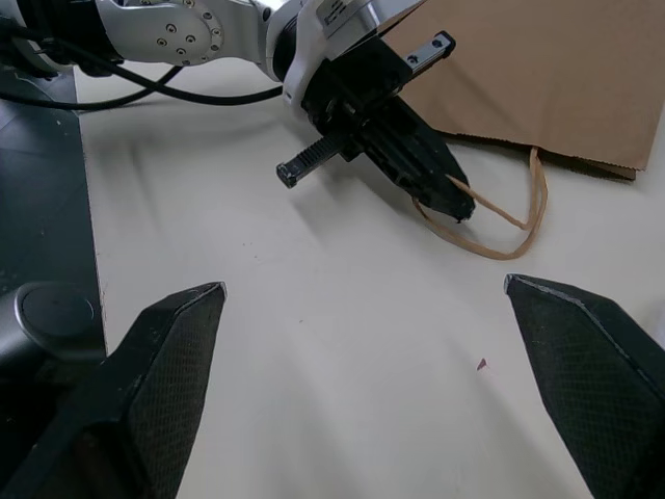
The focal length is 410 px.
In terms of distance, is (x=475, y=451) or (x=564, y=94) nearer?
(x=475, y=451)

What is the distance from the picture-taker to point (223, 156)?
10.76 inches

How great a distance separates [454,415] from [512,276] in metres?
0.099

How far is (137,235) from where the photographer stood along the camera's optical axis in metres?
0.239

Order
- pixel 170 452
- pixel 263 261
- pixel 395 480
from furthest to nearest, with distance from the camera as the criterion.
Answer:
1. pixel 263 261
2. pixel 395 480
3. pixel 170 452

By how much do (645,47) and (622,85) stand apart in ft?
0.093

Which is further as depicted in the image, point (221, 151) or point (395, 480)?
point (221, 151)

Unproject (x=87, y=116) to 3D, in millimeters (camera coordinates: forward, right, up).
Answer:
(301, -178, 100)

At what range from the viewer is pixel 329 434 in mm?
171

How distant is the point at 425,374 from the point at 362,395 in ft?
0.100

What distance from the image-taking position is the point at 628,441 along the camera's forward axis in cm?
6.2

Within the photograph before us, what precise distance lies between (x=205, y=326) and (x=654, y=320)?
0.708 ft

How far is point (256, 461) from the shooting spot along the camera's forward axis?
0.542ft

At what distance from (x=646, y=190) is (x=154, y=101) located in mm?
339

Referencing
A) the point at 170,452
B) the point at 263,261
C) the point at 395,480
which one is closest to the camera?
the point at 170,452

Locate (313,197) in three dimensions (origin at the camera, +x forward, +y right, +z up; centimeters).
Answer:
(25.1, -0.9, 3.3)

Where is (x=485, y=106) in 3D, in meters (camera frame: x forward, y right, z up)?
(0.258, 0.101, 0.092)

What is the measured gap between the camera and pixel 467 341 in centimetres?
19.4

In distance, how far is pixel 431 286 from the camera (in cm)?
21.3

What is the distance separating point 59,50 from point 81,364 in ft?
0.824

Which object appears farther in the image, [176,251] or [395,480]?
[176,251]

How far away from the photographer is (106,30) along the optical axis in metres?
0.237

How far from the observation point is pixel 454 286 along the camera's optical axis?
21.2cm
